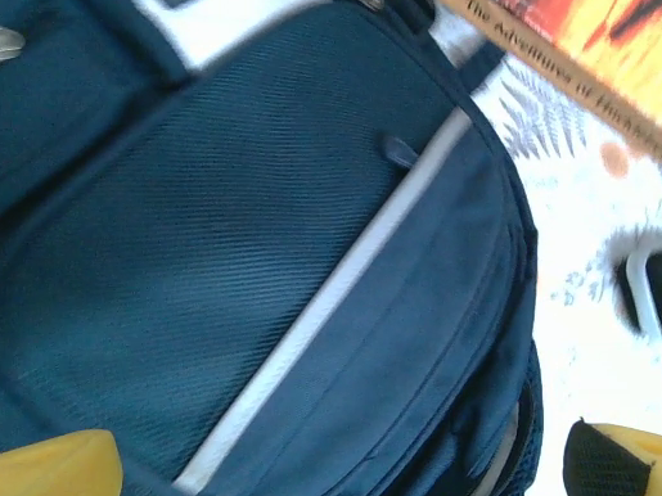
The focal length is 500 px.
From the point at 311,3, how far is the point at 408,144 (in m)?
0.088

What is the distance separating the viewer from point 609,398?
1.221ft

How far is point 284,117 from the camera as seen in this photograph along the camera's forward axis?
0.222 meters

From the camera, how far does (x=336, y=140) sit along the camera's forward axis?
23.3 cm

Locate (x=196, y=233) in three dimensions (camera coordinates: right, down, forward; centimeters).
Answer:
(-5.1, -0.5, 19.0)

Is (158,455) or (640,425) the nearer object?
(158,455)

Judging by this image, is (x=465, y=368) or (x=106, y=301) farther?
(x=465, y=368)

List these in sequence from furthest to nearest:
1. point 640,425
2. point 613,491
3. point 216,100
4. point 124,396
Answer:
point 640,425 → point 216,100 → point 124,396 → point 613,491

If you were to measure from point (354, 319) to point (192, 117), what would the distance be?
0.105m

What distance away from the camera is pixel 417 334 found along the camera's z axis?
22.7cm

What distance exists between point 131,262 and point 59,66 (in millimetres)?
81

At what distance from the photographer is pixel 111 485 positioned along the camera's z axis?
0.293ft

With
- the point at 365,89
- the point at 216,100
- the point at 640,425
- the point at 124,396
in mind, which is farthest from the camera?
the point at 640,425

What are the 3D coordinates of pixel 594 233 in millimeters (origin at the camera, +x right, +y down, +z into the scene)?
(219, -12, 413)

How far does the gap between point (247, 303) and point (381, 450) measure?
9.0 centimetres

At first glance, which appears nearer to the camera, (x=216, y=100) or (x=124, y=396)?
(x=124, y=396)

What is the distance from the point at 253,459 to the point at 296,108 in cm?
14.8

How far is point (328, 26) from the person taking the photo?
24.8cm

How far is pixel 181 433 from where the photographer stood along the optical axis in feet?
0.578

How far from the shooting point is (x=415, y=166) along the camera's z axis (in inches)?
9.71

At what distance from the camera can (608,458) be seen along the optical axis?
78mm

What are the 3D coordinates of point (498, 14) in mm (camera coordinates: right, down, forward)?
(53, -74, 159)

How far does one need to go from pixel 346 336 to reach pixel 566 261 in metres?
0.254
